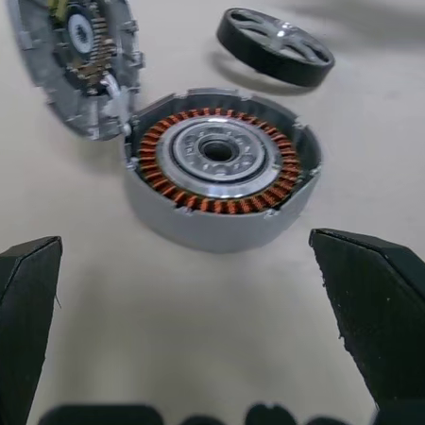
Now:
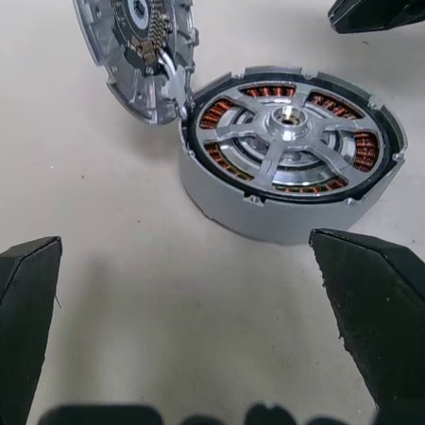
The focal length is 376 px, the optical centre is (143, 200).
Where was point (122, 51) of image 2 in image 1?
[61, 73]
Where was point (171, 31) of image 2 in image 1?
[116, 54]
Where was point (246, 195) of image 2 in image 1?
[177, 206]
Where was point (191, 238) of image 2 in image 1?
[133, 248]
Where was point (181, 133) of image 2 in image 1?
[124, 149]
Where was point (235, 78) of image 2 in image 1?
[178, 99]
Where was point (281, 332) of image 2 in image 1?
[213, 335]
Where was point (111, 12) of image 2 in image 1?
[51, 38]
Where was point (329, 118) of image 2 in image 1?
[260, 136]
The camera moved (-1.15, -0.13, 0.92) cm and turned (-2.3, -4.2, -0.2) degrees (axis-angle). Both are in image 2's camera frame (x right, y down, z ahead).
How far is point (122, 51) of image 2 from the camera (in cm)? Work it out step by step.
Match in image 1: (61, 73)
Lens distortion: small
Without the rotation = (61, 73) rotated by (2.3, 4.2, 0.2) degrees = (89, 58)
Shift in x = 89 - 122 = -33 px
Pixels from centre = 89 - 143 = -54 px
Depth = (focal length * move right - pixels from centre * move ahead) / shift = (376 * (-1.15) - (-54) * 0.92) / (-33) = (-432.4 - (-49.68)) / (-33) = -382.72 / (-33) = 11.6 cm
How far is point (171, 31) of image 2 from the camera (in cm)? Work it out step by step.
Match in image 1: (116, 54)
Lens distortion: small
Without the rotation = (116, 54) rotated by (2.3, 4.2, 0.2) degrees = (144, 37)
Shift in x = 144 - 171 = -27 px
Pixels from centre = 144 - 143 = 1 px
Depth = (focal length * move right - pixels from centre * move ahead) / shift = (376 * (-1.15) - 1 * 0.92) / (-27) = (-432.4 - 0.92) / (-27) = -433.32 / (-27) = 16.0 cm
